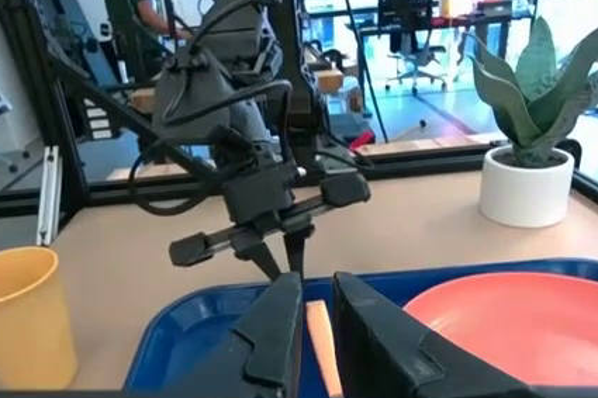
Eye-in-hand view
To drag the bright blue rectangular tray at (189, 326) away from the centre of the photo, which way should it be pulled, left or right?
Left.
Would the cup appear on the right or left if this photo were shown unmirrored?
Left.
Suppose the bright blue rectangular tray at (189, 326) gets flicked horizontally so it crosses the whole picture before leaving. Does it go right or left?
Right.
